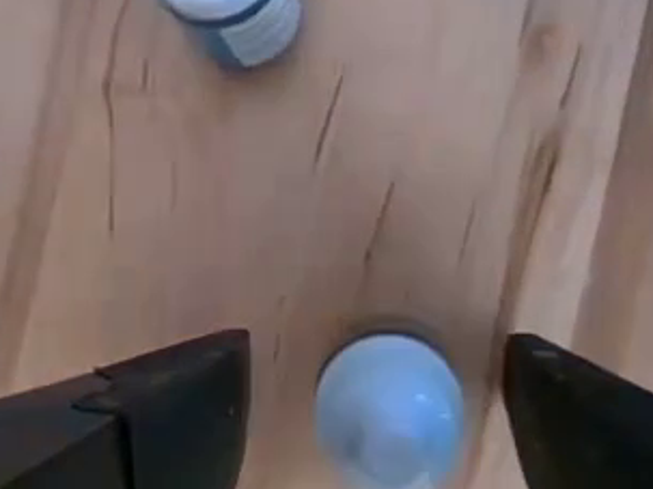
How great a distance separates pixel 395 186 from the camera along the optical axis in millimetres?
109

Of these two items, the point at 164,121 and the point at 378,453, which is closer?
the point at 378,453

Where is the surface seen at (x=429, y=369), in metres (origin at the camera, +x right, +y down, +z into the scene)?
(0.014, 0.017, 0.095)

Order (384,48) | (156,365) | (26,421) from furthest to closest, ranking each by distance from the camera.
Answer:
1. (384,48)
2. (156,365)
3. (26,421)

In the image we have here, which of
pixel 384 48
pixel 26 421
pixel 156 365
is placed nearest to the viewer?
pixel 26 421

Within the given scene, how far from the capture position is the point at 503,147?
10.8 centimetres

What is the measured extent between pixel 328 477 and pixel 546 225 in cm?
5.1

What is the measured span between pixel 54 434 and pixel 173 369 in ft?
0.093

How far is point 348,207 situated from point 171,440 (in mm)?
49

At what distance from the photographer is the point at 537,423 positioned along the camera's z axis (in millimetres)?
93

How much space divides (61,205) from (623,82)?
90 millimetres

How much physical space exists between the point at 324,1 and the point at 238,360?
0.189ft

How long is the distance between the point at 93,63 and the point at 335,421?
0.069m

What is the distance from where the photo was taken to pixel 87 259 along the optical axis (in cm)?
11.3

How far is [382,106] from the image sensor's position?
0.359ft

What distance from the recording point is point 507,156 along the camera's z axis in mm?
108

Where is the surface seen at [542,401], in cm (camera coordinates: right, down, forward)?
(2.8, 2.0, 9.1)

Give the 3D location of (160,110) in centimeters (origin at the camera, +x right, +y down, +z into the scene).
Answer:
(-2.7, -2.1, 11.3)

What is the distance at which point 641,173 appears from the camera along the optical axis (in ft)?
0.349

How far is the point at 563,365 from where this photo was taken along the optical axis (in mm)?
91

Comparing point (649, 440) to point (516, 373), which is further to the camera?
point (516, 373)

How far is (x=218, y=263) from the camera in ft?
0.364

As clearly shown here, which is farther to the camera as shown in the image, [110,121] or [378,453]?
[110,121]
